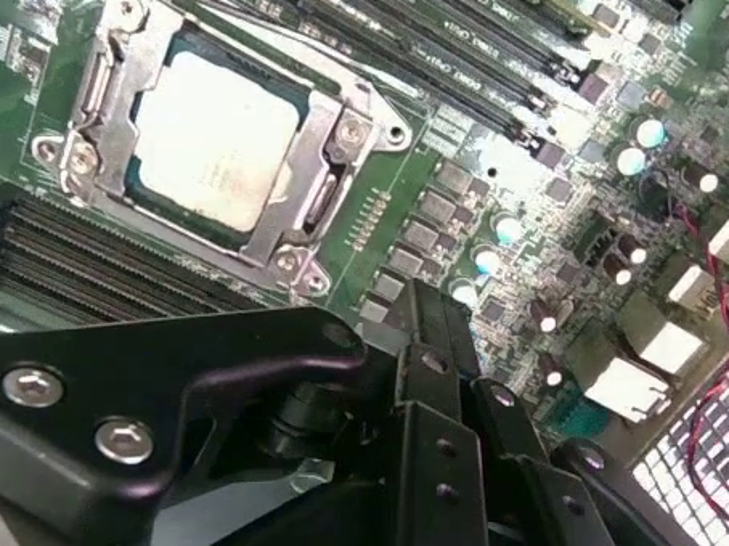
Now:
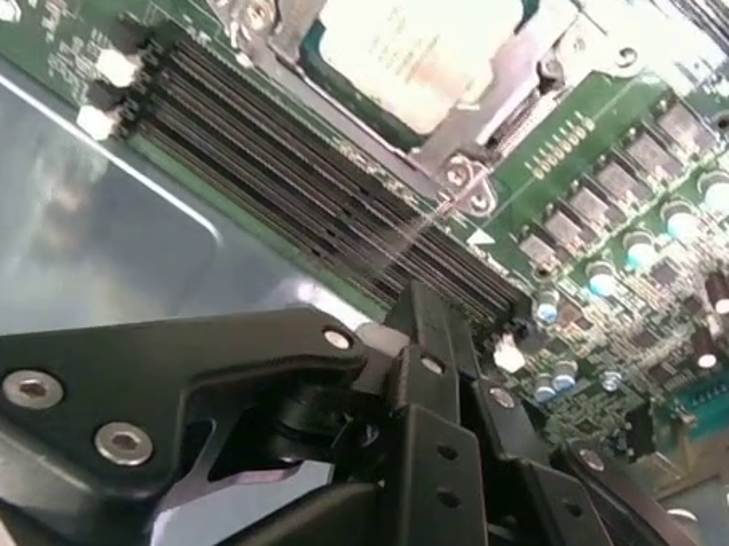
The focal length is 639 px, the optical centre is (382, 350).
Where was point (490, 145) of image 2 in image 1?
[307, 229]
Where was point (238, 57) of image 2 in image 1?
[72, 200]
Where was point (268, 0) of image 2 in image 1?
[89, 148]
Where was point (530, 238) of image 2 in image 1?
[367, 304]
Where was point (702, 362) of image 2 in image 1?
[550, 380]
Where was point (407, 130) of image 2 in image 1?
[233, 232]
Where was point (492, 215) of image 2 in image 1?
[330, 293]
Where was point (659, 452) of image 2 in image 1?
hidden
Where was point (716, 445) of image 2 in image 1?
hidden
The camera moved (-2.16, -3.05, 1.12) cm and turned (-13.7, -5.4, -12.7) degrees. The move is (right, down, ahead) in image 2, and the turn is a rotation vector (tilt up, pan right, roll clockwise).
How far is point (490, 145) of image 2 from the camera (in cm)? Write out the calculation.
Match in image 1: (307, 229)
Lens distortion: small
With the camera's turn undone = (307, 229) rotated by (13.7, 5.4, 12.7) degrees = (412, 54)
Shift in y = 54 − 145 = -91 px
Pixels from centre = 54 − 350 = -296 px
Depth = (focal length × move down − pixels from centre × move ahead) / shift = (639 × (-3.05) − (-296) × 1.12) / (-91) = (-1948.95 − (-331.52)) / (-91) = -1617.43 / (-91) = 17.8 cm
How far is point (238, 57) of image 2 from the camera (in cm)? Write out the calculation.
Match in image 1: (72, 200)
Lens distortion: small
With the camera's turn undone = (72, 200) rotated by (13.7, 5.4, 12.7) degrees = (176, -28)
Shift in y = -28 − 57 = -85 px
Pixels from centre = -28 − 350 = -378 px
Depth = (focal length × move down − pixels from centre × move ahead) / shift = (639 × (-3.05) − (-378) × 1.12) / (-85) = (-1948.95 − (-423.36)) / (-85) = -1525.59 / (-85) = 17.9 cm
